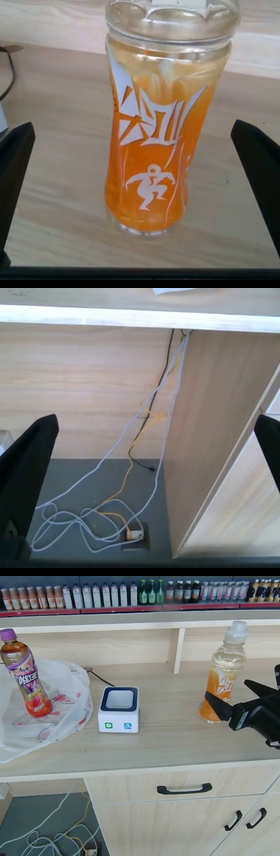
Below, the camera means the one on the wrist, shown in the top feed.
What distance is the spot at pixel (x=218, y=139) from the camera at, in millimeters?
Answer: Its depth is about 339mm.
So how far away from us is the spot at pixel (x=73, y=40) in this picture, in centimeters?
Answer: Roughly 55.3cm.
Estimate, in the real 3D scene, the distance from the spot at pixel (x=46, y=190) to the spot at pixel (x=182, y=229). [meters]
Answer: Roughly 0.137m in a straight line.
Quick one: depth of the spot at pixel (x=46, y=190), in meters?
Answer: About 0.252m.
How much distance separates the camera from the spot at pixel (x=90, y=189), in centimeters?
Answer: Its depth is about 25.9cm.
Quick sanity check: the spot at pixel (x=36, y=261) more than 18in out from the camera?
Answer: no
